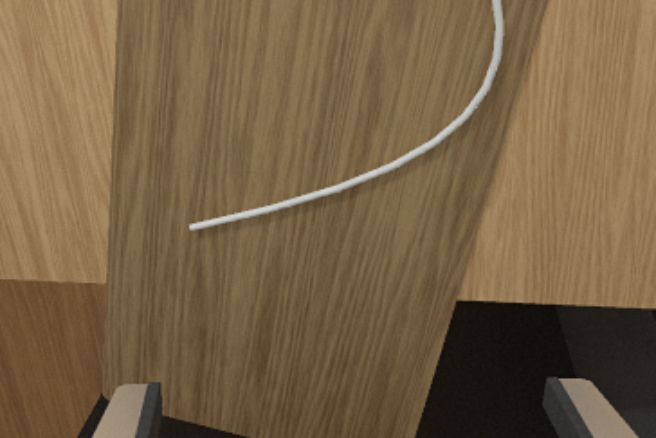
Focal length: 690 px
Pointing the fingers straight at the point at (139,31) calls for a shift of 3.9 in left and 0.4 in up.
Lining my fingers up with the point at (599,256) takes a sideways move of 7.6 in right.
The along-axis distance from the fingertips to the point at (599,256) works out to 10.5 in.
